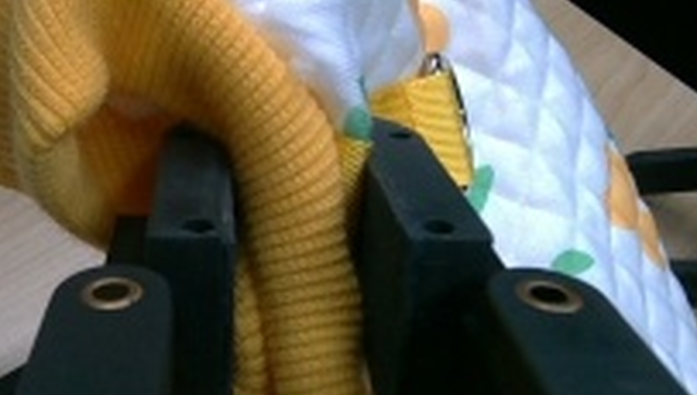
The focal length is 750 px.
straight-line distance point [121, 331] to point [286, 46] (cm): 3.9
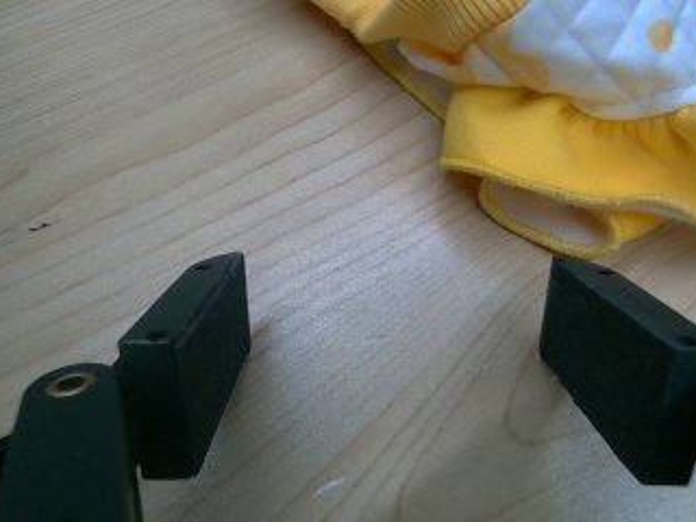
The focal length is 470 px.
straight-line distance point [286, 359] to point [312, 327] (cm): 0.9
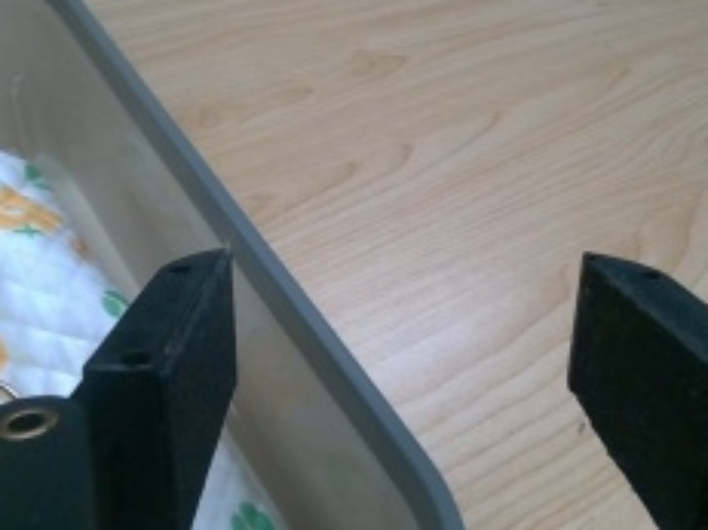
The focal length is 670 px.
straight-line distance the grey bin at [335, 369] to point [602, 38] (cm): 37.2
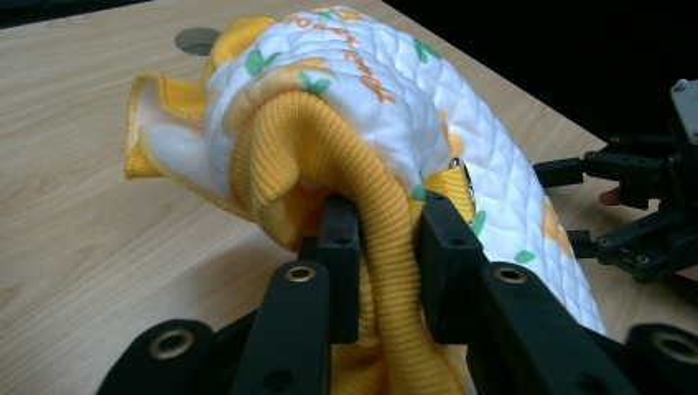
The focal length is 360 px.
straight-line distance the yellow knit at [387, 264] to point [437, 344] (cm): 2.2
